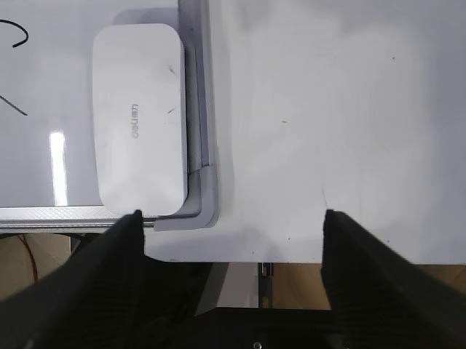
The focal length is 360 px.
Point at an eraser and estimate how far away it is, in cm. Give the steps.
Pixel: (140, 120)
Edges: (92, 121), (184, 119)
Apparent size = sqrt((184 - 92)^2 + (121 - 119)^2) = 92 px
True size: about 6.4 cm
Depth = focal length * true size / apparent size = 360 * 6.4 / 92 = 25.0 cm
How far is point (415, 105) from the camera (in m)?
0.26
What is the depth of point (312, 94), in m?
0.27
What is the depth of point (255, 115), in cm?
27.8
